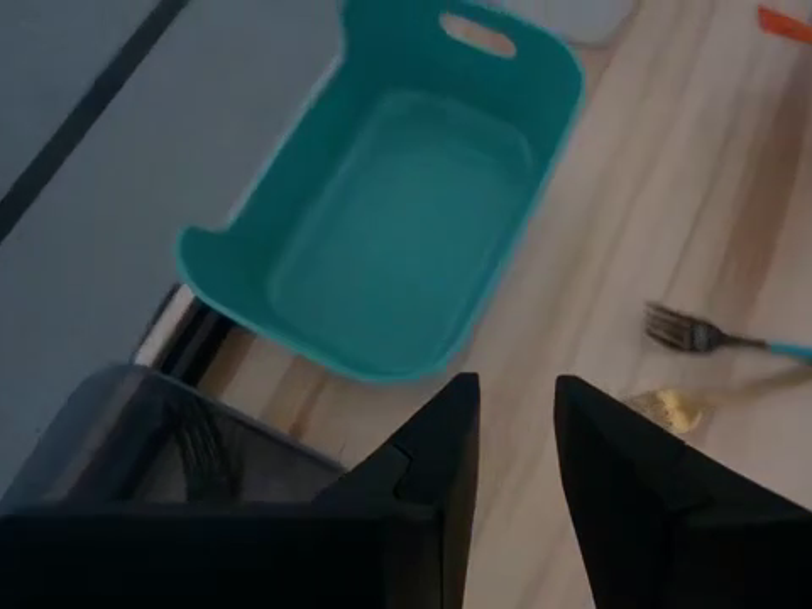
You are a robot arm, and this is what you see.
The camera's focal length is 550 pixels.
pointing at the gold fork at x=674, y=406: required horizontal and vertical move
Roughly 3.9in to the right and 4.0in down.
gripper has to go left to reach the dark fork at x=685, y=332?
no
How far forward of the tool tip is the dark fork at x=685, y=332, along the tool axis?
7.8in along the approach axis.
